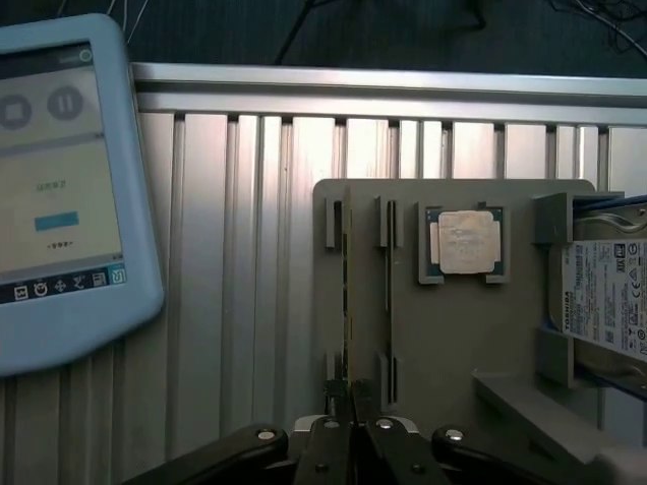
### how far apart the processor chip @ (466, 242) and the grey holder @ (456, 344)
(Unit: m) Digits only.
0.075

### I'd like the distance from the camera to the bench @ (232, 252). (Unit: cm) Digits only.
29.6

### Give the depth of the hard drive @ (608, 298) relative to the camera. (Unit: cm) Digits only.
22.4

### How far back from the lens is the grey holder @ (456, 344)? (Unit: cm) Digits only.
28.8

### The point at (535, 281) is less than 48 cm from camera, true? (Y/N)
Y

